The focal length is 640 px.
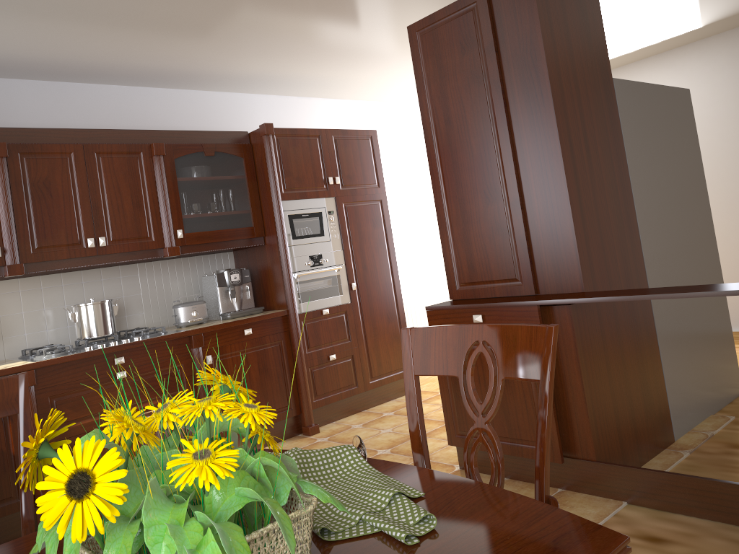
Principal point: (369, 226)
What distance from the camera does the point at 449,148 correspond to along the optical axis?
3094mm

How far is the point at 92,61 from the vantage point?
12.2 feet

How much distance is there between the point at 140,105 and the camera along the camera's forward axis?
4.30m

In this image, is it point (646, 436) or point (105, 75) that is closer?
point (646, 436)

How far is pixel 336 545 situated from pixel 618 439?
2262 mm

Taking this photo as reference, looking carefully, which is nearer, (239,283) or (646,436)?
(646,436)

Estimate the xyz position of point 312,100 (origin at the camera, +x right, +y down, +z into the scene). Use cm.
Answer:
(-48, -104, 529)

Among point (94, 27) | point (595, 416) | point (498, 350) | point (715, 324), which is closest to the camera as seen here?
point (498, 350)

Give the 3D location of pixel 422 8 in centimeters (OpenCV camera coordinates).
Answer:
(31, -126, 368)

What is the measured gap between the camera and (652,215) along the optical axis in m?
3.15

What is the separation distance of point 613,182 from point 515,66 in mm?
706

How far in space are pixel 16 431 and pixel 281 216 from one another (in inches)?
74.2

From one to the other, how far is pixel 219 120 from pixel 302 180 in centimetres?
84

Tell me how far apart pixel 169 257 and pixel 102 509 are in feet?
11.3

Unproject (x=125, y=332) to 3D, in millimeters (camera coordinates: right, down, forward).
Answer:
(-1455, 639, 3811)

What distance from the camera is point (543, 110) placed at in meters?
2.72

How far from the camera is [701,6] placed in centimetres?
444

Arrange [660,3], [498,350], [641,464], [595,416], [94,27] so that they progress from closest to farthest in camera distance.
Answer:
1. [498,350]
2. [595,416]
3. [641,464]
4. [94,27]
5. [660,3]

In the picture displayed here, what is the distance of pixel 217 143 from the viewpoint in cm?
414

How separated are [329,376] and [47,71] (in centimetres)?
259

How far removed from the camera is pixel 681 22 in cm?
477

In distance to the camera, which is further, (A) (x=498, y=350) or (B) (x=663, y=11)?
(B) (x=663, y=11)

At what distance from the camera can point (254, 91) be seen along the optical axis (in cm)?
487
